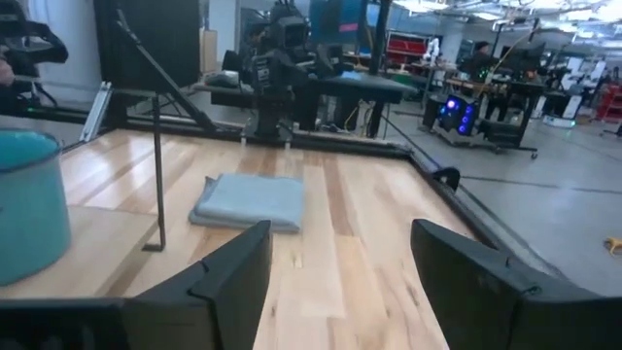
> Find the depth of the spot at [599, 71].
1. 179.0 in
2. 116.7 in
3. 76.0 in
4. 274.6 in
1
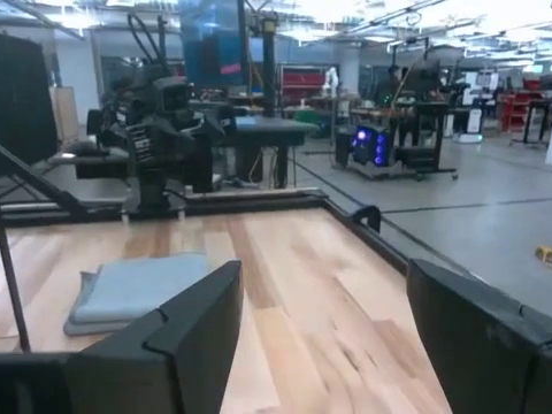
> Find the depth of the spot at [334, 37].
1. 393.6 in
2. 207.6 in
2
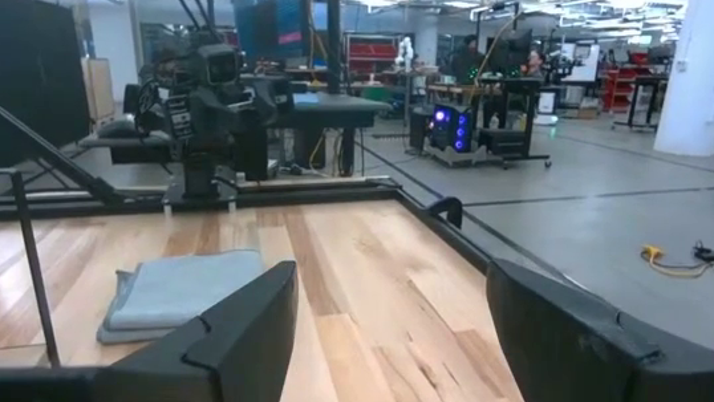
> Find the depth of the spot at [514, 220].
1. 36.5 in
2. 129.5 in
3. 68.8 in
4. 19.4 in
2
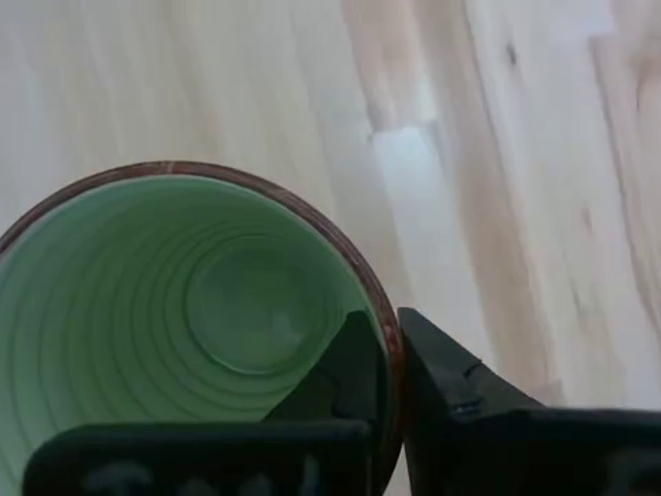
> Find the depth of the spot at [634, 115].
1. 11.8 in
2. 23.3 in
1
